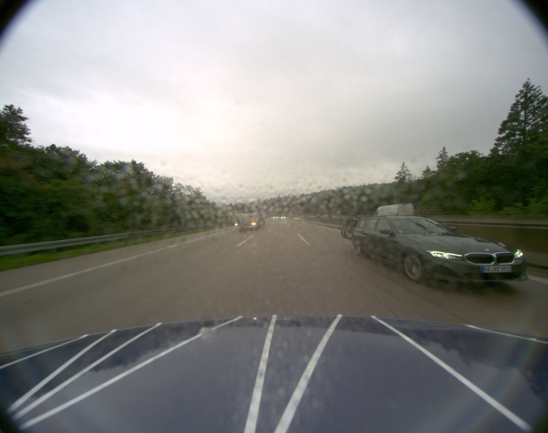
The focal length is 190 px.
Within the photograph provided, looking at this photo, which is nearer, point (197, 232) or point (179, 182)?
point (197, 232)

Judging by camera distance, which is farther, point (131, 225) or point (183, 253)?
point (131, 225)

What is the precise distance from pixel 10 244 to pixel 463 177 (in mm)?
69459

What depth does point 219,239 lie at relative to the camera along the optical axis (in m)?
15.0

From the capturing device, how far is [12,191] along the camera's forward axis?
9795 millimetres

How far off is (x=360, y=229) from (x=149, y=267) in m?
8.71

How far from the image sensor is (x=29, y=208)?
10.7 m

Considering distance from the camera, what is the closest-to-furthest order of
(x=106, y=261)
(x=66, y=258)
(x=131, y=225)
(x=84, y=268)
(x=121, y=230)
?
(x=84, y=268) < (x=106, y=261) < (x=66, y=258) < (x=121, y=230) < (x=131, y=225)

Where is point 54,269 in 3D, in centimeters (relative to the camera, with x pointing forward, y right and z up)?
(684, -786, -182)

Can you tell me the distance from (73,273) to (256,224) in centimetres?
1637

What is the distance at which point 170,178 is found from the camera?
2481 inches

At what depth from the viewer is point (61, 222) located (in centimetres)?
1170

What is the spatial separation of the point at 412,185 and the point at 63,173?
9928 cm

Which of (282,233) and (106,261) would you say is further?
(282,233)

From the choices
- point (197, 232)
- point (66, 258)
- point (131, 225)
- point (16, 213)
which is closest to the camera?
point (66, 258)

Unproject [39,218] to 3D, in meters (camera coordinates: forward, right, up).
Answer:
(10.82, -13.28, -0.01)

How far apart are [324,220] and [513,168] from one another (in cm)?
5404

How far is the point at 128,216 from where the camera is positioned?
52.8 ft

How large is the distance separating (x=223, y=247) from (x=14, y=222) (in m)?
10.9

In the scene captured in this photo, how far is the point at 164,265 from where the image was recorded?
7.08 metres

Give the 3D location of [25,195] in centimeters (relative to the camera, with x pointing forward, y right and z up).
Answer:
(1020, -1324, 125)

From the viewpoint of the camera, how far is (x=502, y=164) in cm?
5071

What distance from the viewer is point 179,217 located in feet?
81.5
